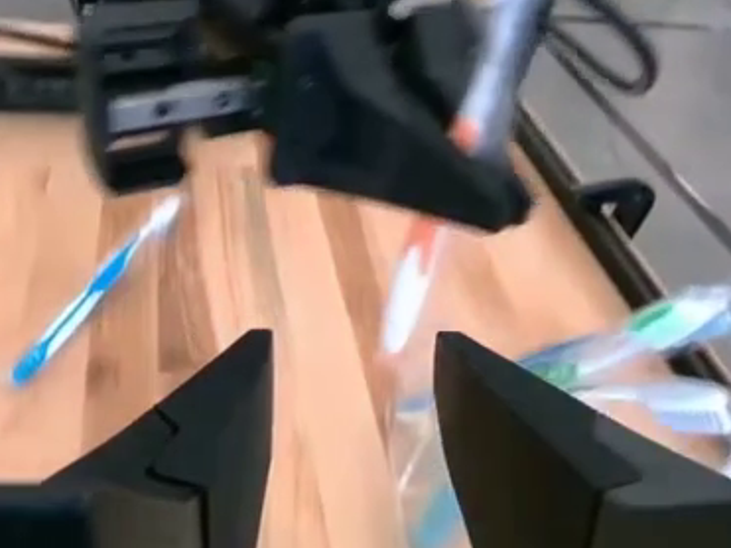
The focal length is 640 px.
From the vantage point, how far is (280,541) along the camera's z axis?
0.338 metres

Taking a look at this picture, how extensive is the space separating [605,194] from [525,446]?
54.5 centimetres

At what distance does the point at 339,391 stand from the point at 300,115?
249 mm

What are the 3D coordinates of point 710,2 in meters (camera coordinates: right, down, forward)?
(1.955, -1.551, 3.808)

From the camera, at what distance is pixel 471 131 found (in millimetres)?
182

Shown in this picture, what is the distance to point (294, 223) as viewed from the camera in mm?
515

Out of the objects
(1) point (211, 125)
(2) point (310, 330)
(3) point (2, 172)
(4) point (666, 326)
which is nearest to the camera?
(1) point (211, 125)

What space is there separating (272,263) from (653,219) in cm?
201.5

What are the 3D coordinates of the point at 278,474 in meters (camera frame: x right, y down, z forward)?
(-0.050, 0.113, 0.364)

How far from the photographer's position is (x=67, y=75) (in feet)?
1.855

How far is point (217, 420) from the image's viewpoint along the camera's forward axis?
0.071m

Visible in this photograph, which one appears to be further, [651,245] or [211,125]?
[651,245]

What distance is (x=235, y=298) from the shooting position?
17.57 inches

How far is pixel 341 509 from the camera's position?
14.11 inches

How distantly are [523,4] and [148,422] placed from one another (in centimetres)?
13.6

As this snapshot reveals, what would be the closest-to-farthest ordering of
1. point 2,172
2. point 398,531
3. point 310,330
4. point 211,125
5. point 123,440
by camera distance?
point 123,440
point 211,125
point 398,531
point 310,330
point 2,172

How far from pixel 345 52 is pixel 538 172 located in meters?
0.481

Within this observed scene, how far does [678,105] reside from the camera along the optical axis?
9.331 ft

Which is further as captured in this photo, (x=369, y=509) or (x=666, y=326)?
(x=369, y=509)

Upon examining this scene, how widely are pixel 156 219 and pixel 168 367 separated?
13.0 centimetres

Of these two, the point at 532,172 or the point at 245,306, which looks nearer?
the point at 245,306

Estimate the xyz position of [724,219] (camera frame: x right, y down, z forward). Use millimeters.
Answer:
(1203, -187, 2297)

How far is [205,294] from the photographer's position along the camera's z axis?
1.454 ft
